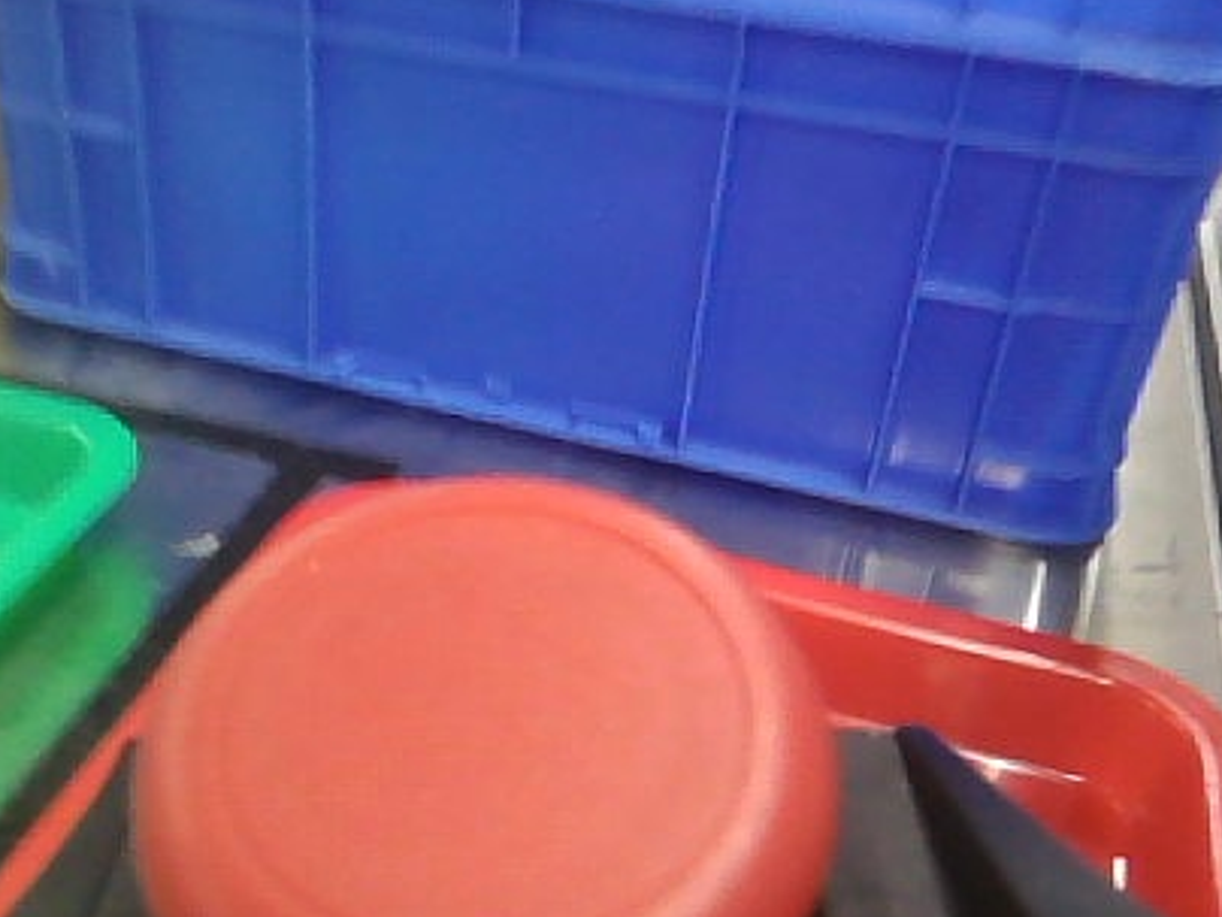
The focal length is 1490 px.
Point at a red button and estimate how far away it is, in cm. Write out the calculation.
Pixel: (485, 797)
Edges: (137, 797), (836, 797)
Span in pixels = 836 - 137 = 699 px
Physical span ≈ 3.9 cm
Distance = focal length × physical span / span in pixels = 1490 × 3.9 / 699 = 8.3 cm
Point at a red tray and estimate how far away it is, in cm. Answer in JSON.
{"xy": [1099, 736], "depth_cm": 39.5}
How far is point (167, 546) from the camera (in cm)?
46.8
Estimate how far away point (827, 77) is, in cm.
43.6
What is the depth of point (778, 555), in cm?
48.1
